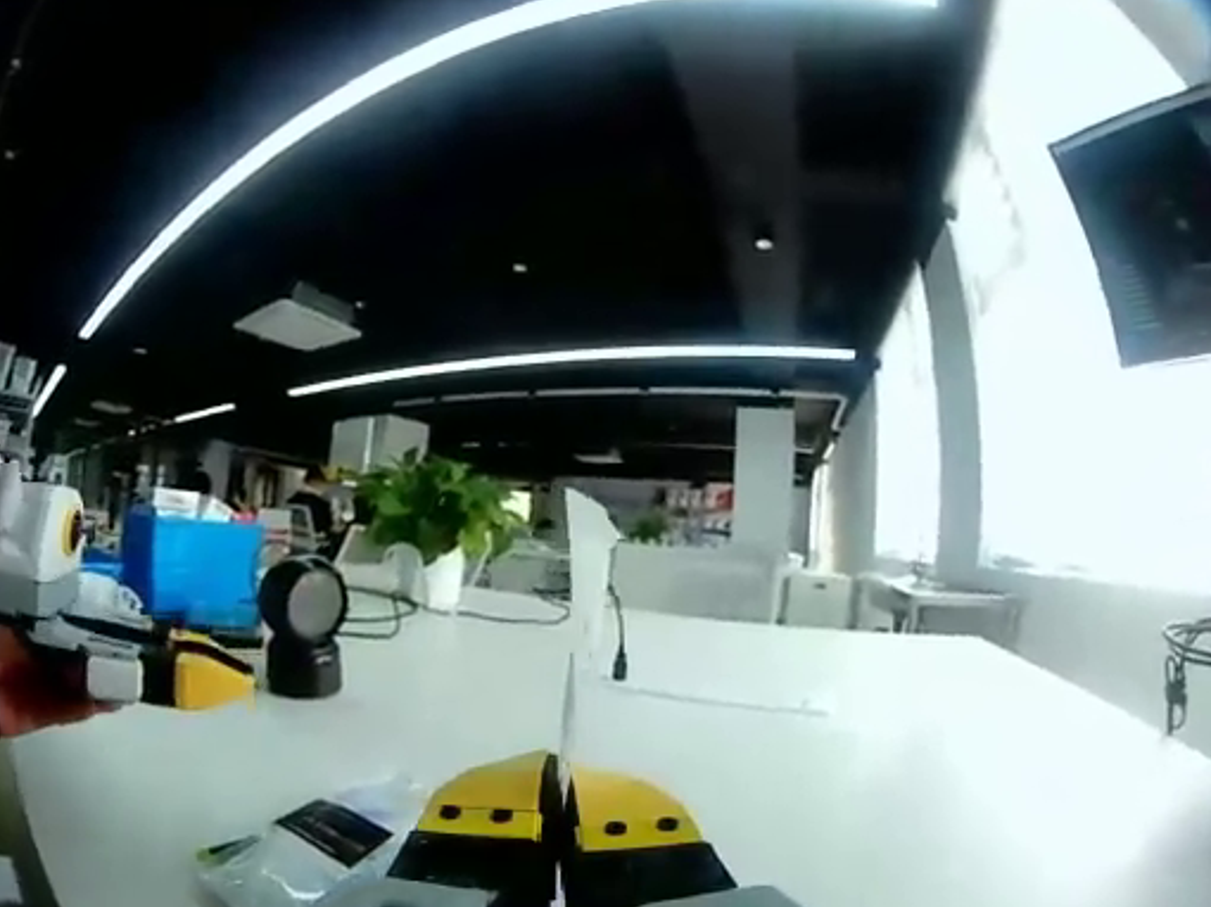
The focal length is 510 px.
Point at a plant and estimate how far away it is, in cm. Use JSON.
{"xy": [433, 502], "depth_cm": 95.3}
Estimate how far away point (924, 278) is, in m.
2.174
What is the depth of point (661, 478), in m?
5.147
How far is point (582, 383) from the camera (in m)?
4.866
